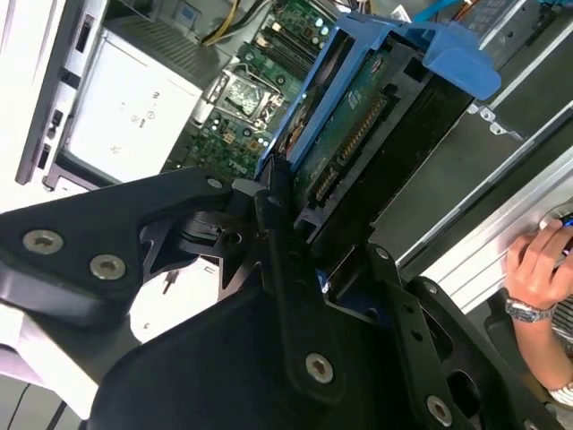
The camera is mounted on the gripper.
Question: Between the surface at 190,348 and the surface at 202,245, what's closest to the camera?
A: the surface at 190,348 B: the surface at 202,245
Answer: A

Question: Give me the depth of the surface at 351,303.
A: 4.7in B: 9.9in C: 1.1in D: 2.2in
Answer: A

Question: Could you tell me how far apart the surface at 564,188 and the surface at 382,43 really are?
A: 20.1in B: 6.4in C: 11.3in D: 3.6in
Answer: A

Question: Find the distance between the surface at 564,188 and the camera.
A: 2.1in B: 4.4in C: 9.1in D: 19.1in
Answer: D

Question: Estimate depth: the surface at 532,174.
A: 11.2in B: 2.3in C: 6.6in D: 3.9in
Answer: A

